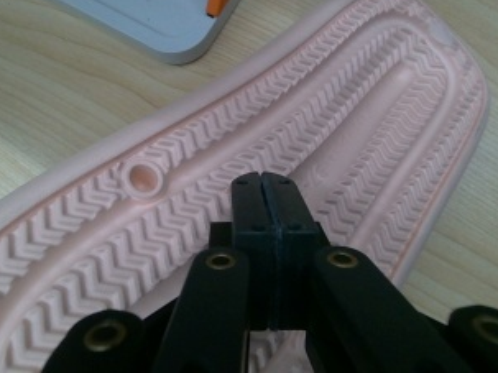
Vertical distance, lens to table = 19.1 cm.
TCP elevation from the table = 7.9 cm.
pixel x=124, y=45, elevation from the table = 0.0 cm.
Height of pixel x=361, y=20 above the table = 2.5 cm.
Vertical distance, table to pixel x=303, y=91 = 3.2 cm.
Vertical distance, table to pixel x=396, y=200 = 2.6 cm.
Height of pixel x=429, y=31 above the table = 1.6 cm.
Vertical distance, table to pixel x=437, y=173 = 2.1 cm.
